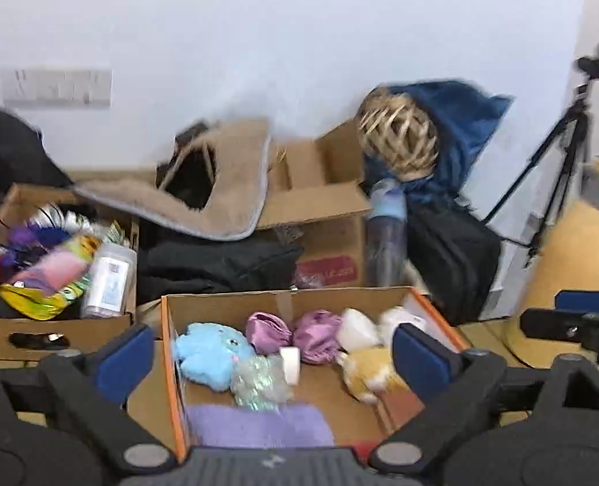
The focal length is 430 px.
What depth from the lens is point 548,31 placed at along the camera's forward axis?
1.107m

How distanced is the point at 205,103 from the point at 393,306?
2.096ft

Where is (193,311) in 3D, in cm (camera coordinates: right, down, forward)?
(-12.3, 8.1, 49.0)

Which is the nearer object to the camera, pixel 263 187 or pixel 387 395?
pixel 387 395

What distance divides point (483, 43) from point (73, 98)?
1093 mm

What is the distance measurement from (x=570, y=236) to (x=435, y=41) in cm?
73.6

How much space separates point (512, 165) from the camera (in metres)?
1.312

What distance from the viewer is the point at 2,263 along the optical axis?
1.415ft

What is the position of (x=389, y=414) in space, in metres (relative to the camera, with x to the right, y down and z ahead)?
(0.100, 0.189, 0.442)

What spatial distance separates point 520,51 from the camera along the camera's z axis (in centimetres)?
111.2

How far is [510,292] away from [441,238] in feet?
3.543

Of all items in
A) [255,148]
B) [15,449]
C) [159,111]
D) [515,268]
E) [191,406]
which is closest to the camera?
[15,449]

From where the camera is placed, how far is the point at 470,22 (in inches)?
40.16

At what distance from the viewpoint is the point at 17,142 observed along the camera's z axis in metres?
0.649

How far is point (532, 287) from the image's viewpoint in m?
0.571

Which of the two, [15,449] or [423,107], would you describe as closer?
[15,449]

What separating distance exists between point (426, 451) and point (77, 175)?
980mm

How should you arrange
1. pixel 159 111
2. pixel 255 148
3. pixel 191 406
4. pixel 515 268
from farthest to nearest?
pixel 515 268 > pixel 159 111 > pixel 255 148 > pixel 191 406

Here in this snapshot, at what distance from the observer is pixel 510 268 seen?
5.189ft

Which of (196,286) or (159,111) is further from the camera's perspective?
(159,111)

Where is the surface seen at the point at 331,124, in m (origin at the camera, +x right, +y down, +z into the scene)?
(0.081, -0.294, 1.046)

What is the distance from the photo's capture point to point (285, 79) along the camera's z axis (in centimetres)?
96.2

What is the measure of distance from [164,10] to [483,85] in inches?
35.33
